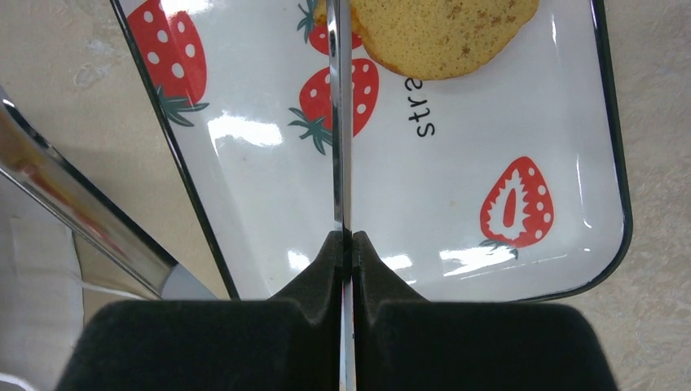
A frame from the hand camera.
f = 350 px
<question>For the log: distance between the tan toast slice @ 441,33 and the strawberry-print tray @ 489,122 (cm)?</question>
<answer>6 cm</answer>
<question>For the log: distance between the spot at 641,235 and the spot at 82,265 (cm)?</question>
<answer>41 cm</answer>
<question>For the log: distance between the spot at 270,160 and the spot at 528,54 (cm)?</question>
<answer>17 cm</answer>
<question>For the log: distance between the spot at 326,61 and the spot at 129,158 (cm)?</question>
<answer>16 cm</answer>
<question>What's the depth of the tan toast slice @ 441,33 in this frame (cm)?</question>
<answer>19 cm</answer>
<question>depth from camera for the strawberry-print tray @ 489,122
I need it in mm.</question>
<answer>217 mm</answer>
